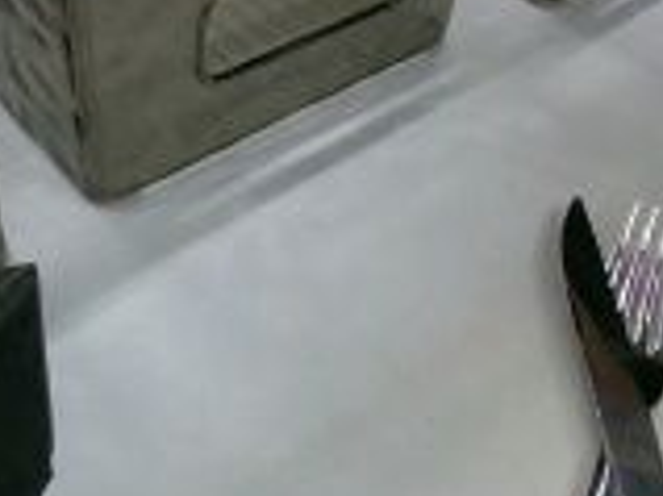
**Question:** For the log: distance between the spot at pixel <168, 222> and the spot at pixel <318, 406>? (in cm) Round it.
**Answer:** I'd say 7 centimetres.

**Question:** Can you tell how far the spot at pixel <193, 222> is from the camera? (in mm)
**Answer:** Maybe 260 millimetres.

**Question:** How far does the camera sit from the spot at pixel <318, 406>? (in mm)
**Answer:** 227 millimetres.

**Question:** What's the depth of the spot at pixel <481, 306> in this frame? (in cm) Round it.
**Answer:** 25 centimetres.

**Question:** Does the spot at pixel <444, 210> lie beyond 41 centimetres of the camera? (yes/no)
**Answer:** No.

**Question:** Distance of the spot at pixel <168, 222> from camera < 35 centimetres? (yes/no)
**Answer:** Yes.

